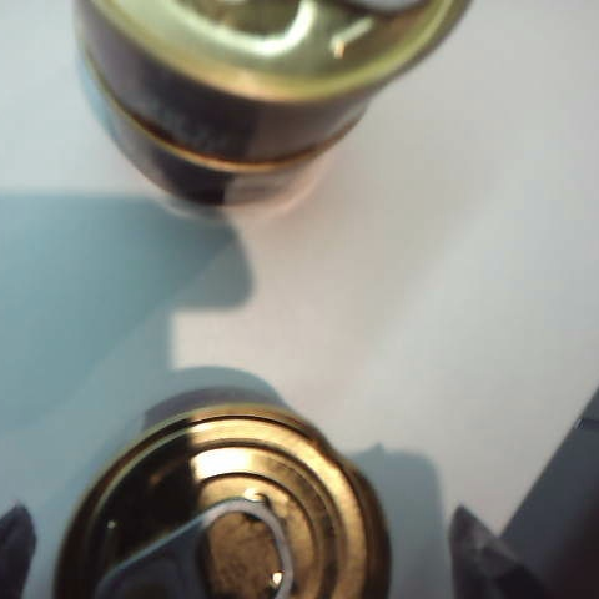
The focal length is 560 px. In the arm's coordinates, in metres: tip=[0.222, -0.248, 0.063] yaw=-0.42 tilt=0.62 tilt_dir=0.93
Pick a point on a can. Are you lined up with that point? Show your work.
Can: at (232, 502)
Where the gripper would land, going straight down: (239, 527)
Gap right in the picture ~ -0.002 m
Gap up in the picture ~ 0.005 m
Picture right, in the arm's axes = (cos(yaw), sin(yaw)) = (cos(-0.42), sin(-0.42)) = (0.913, -0.408)
Picture up, in the arm's axes = (-sin(yaw), cos(yaw)) = (0.408, 0.913)
Move = gap right * picture right + gap up * picture up = -0.002 * (0.913, -0.408) + 0.005 * (0.408, 0.913) = (0.000, 0.005) m
New position = tip + move = (0.222, -0.248) + (0.000, 0.005) = (0.222, -0.243) m
Distance to move = sqrt(0.000**2 + 0.005**2) = 0.005 m
Lined up (within 0.02 m)? 0.005 < 0.02, so yes
